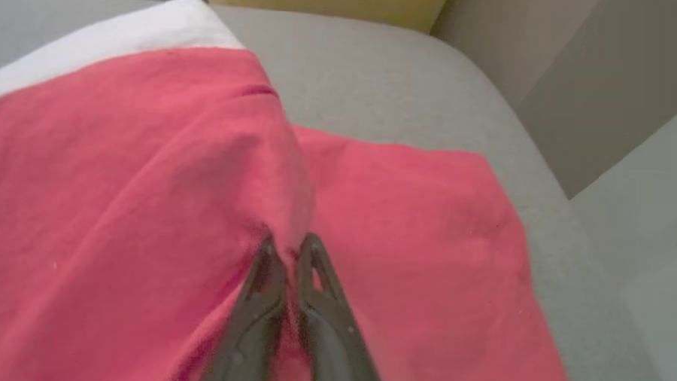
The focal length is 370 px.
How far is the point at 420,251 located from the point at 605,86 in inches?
14.35

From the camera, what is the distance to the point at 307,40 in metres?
0.344

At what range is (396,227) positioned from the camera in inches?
7.87

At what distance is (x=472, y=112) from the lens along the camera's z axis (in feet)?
1.128

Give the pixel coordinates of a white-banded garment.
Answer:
(31, 215)

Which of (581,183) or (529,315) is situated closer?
(529,315)

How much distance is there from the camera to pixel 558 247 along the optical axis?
262mm

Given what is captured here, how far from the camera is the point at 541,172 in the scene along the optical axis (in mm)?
312

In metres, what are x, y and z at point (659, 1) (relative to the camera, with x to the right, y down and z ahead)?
(0.281, -0.166, 0.361)

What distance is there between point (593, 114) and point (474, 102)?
208 millimetres

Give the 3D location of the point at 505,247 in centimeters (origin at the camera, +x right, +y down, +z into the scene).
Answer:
(9.2, 3.2, 21.9)

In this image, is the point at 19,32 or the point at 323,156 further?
the point at 19,32

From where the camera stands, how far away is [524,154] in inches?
12.75

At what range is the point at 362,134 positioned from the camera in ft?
0.894

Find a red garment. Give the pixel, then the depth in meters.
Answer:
[444, 232], 0.208 meters

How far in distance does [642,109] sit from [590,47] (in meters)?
0.159

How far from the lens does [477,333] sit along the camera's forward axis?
0.185m

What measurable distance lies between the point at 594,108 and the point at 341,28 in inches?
12.03

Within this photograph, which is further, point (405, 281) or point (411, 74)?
point (411, 74)
